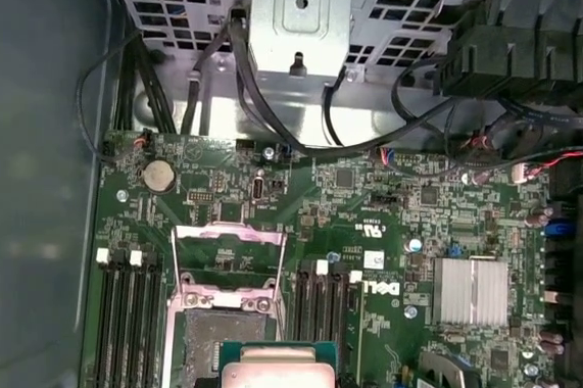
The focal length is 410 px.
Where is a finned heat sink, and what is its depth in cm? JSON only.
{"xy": [472, 288], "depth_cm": 25.7}
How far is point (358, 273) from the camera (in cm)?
24.8
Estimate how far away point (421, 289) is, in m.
0.267
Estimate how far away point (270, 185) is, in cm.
27.0
